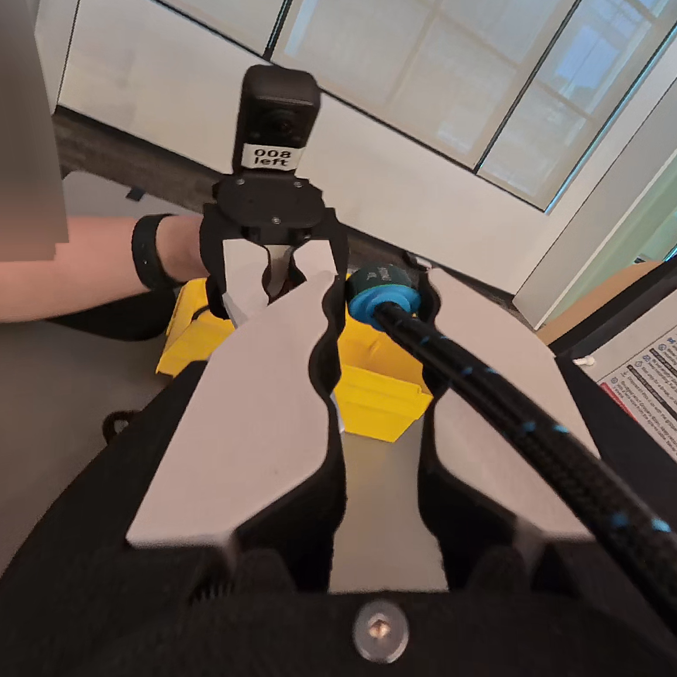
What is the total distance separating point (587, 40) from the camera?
274.6cm

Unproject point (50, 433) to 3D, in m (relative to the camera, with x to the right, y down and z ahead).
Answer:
(-0.229, 0.073, 0.417)

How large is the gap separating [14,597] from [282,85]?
10.34 inches

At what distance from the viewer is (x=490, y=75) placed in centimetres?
281.5

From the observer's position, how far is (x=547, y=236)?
11.509ft

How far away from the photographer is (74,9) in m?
2.331

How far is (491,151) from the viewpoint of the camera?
122.66 inches

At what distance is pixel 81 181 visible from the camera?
74.3cm

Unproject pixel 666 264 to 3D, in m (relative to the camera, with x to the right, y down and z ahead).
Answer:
(0.357, -0.082, 0.469)

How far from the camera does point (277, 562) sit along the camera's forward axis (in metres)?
0.063

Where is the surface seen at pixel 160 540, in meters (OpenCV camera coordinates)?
(-0.023, 0.026, 0.068)

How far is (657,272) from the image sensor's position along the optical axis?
46.9 centimetres

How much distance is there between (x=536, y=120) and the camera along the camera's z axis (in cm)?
302.6
